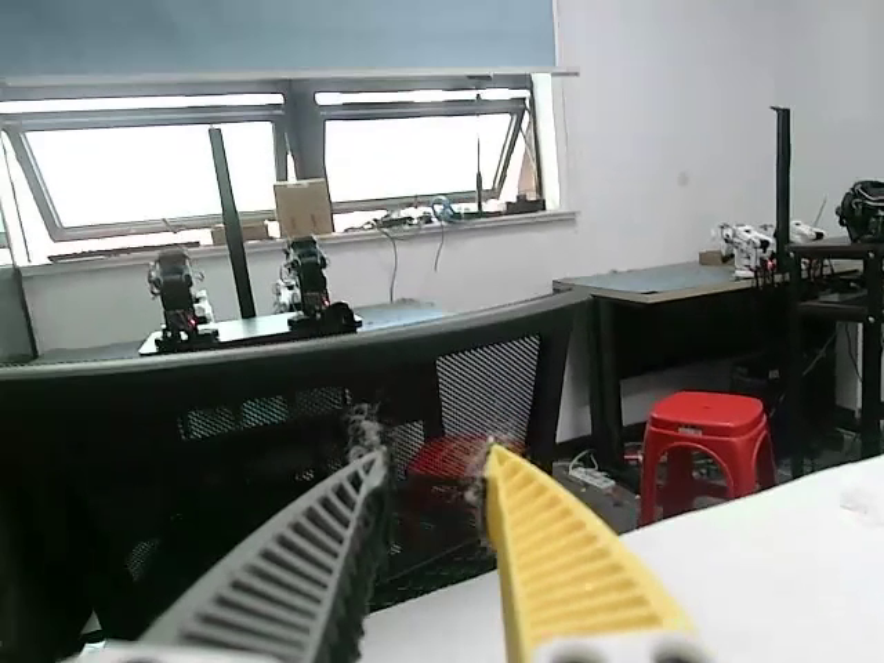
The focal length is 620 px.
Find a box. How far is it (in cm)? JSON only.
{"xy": [301, 200], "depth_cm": 182.2}
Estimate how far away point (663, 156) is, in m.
2.25
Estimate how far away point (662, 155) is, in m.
2.25
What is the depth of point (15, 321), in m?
1.64
